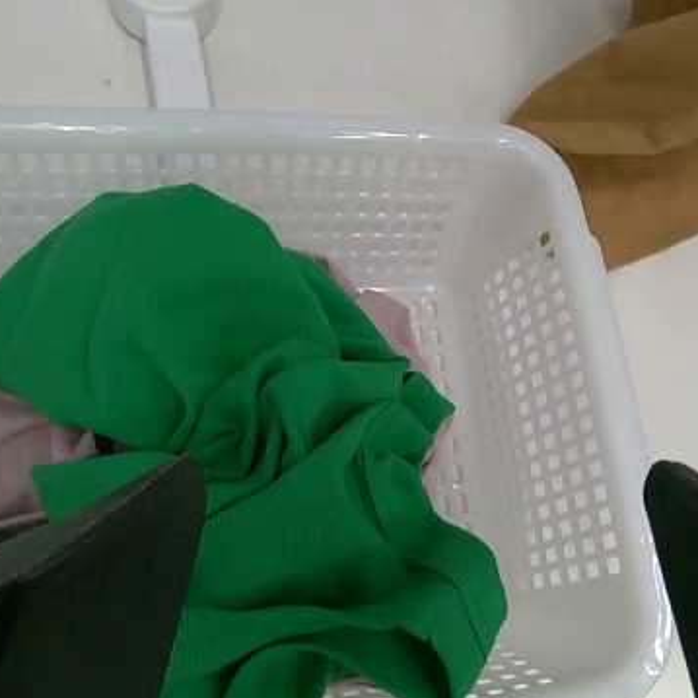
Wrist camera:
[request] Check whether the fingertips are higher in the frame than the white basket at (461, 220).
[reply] no
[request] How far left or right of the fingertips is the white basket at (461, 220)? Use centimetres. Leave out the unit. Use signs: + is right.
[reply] 1
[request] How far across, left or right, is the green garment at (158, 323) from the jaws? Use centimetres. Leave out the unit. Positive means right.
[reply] -11
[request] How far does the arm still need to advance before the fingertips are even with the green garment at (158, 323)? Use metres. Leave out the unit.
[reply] 0.12
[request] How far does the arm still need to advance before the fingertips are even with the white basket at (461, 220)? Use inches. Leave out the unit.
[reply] 9
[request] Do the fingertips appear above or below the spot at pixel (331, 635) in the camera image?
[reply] above
